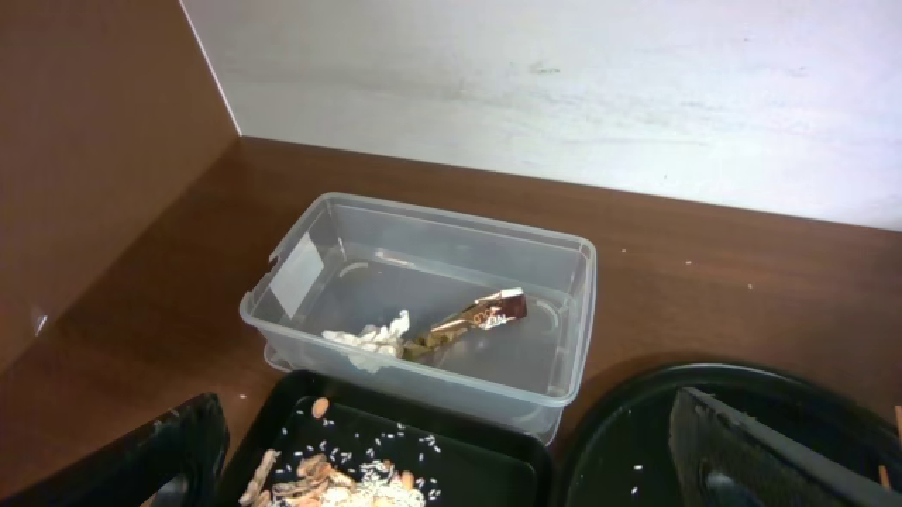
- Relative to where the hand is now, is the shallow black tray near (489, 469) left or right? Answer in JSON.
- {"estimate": "right"}
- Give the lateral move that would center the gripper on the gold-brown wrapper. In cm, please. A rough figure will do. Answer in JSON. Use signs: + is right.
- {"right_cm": 5}
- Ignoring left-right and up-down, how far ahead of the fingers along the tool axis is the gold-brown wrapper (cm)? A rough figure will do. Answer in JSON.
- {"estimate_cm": 35}
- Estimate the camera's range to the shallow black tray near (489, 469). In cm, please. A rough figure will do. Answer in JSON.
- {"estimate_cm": 42}
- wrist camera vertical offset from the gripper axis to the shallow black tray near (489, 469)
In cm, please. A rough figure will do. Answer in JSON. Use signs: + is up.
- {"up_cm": -29}
